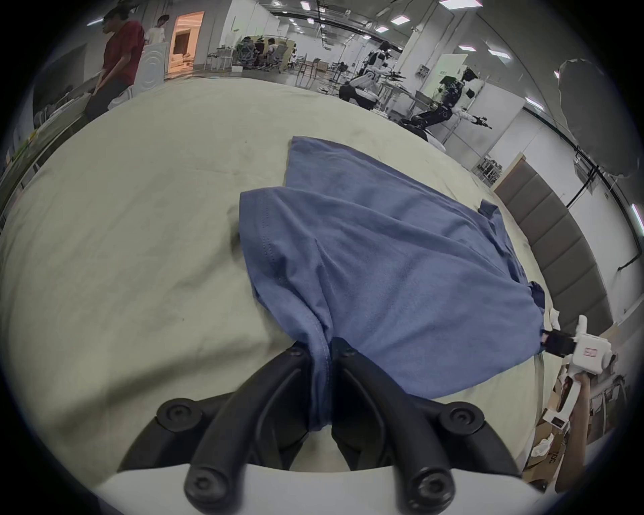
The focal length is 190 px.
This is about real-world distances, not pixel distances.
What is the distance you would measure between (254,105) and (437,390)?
534 millimetres

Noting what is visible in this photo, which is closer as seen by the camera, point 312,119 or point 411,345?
point 411,345

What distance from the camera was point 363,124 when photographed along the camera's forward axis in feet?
1.43

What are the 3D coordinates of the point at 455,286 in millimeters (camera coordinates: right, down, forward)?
(147, 31, 176)

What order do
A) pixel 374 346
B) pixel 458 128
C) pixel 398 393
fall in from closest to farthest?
pixel 398 393, pixel 374 346, pixel 458 128

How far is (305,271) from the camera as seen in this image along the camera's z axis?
0.412 feet

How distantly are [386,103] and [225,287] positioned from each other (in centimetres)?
449.3

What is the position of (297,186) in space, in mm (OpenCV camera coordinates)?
(-24, -71, 179)

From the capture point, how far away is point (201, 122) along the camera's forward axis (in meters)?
0.21

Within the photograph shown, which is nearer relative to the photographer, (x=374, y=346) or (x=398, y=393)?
(x=398, y=393)

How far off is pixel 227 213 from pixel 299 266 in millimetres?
70

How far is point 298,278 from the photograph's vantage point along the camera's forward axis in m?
0.12

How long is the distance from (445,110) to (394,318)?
283.4cm

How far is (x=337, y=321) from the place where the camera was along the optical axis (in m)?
0.12

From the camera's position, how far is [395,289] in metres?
0.15

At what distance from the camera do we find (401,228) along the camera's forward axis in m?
0.19

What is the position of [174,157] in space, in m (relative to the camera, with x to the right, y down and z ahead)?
(-0.164, -0.112, 0.151)

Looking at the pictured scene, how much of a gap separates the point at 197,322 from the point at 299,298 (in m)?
0.07

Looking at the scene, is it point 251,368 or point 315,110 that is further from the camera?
point 315,110

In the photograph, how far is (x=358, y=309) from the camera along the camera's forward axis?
129 mm

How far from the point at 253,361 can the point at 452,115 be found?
4.14 metres

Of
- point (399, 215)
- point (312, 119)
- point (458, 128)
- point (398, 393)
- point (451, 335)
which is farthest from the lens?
point (458, 128)

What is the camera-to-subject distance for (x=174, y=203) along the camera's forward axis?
0.12m
